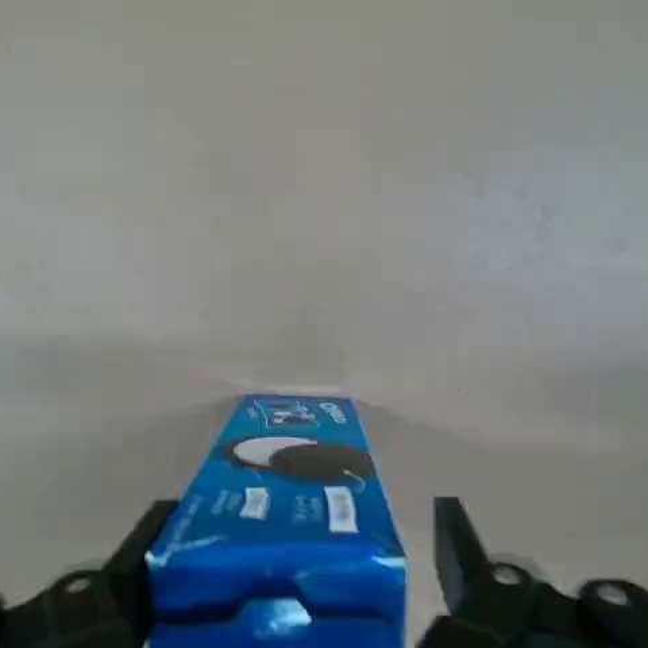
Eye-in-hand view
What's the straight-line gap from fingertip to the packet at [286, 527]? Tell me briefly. About 19 mm from the packet at [286, 527].
